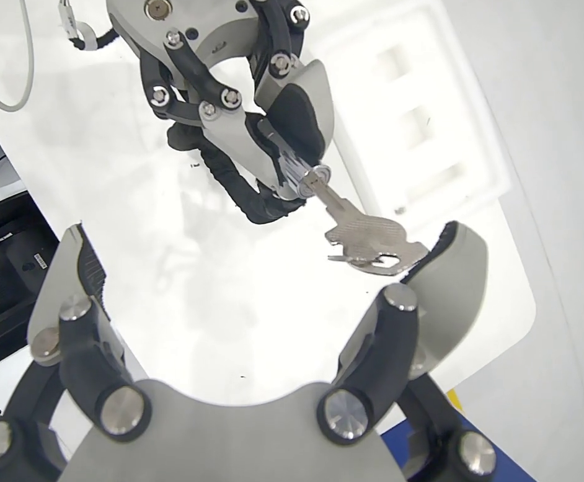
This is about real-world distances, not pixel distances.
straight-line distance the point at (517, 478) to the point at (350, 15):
699 mm
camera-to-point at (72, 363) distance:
67 mm
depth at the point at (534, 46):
1177 mm
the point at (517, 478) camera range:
454 mm
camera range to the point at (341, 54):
366 mm
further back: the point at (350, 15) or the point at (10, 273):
The point at (10, 273)
